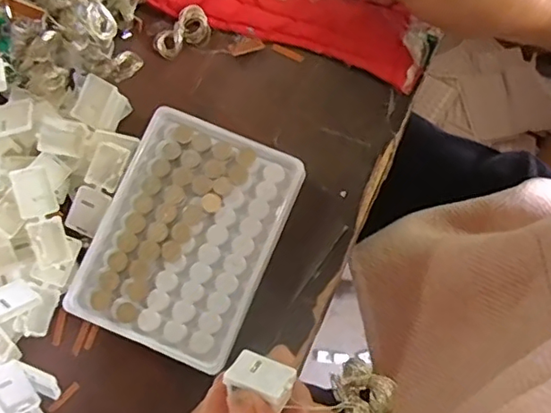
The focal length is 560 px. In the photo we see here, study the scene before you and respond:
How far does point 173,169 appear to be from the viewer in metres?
0.323

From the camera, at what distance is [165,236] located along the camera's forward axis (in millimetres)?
313

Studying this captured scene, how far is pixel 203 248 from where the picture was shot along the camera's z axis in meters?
0.315

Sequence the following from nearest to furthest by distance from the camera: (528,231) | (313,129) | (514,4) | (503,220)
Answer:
(514,4) → (313,129) → (528,231) → (503,220)

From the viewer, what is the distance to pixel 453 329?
383 millimetres

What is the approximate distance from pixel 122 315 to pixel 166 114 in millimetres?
119

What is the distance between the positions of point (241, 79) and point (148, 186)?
0.097m

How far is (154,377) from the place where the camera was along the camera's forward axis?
32.1cm

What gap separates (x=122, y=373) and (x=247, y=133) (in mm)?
162

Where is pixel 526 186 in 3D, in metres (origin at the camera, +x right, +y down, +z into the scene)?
(0.197, -0.016, 0.444)

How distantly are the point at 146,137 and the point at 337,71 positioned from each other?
129 mm

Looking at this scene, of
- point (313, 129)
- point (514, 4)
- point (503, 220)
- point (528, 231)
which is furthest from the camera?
point (503, 220)

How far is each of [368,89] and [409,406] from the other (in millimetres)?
210

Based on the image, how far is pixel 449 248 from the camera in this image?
0.401 metres

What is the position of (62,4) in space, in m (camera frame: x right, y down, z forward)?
(-0.115, -0.109, 0.297)

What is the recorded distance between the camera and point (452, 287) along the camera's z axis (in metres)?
0.391

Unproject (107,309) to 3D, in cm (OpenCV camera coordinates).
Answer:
(-9.2, 5.7, 30.5)

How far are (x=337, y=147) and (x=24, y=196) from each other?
18.4cm

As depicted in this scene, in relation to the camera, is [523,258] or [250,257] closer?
[250,257]

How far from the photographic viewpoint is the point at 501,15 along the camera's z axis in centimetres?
29.8

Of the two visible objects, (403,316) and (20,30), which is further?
(403,316)

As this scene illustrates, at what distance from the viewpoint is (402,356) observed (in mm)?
386

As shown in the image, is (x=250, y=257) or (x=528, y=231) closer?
(x=250, y=257)
